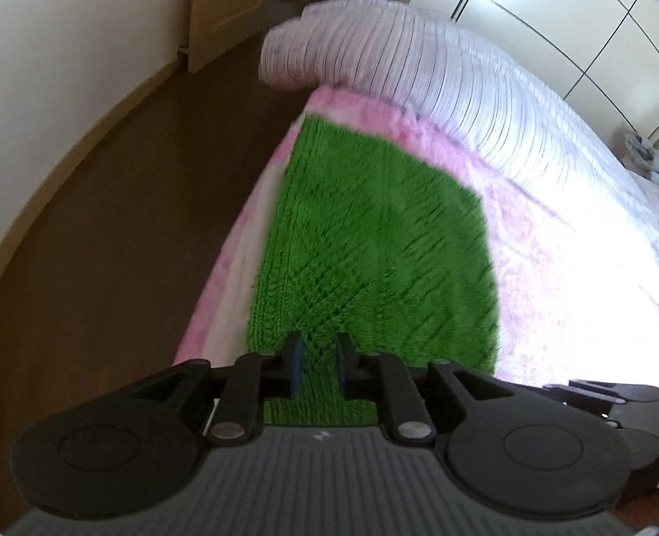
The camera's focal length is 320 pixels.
Depth to the brown floor @ (136,203), please.
[A] 44 cm [B] 152 cm [C] 82 cm [D] 281 cm
C
Depth estimate for the fuzzy green cloth @ (379,246), please.
[A] 22 cm [B] 40 cm [C] 133 cm [D] 73 cm
A
Give me the range from the camera to the pink blanket @ (541,267).
[A] 47 cm [B] 186 cm [C] 93 cm
A
